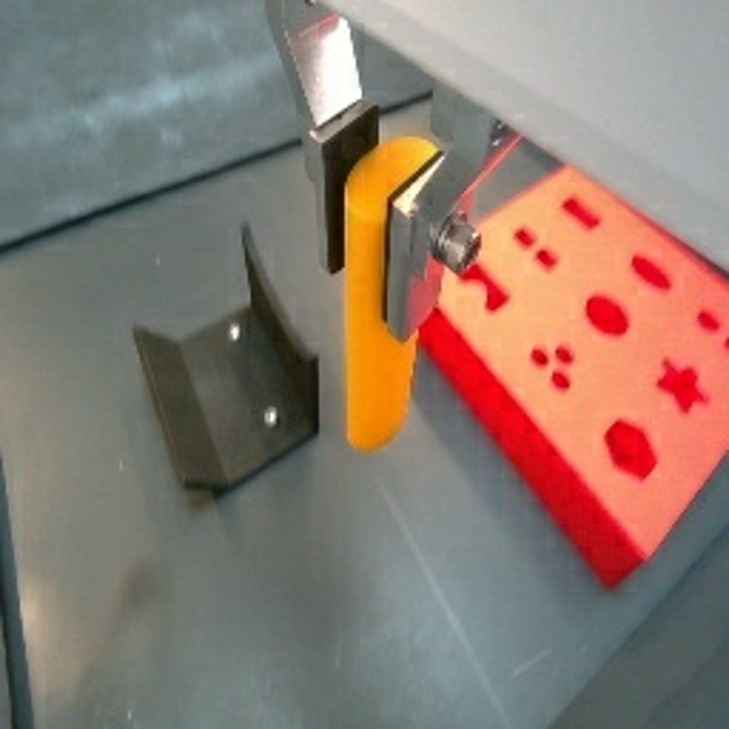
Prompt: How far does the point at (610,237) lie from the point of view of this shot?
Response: 41.2 cm.

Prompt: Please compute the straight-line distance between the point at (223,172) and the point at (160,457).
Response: 28.1 cm.

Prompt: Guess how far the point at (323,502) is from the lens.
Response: 33.2 cm.

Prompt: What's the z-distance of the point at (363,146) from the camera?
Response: 14.0 cm.

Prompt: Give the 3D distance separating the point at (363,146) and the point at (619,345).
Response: 29.8 cm.

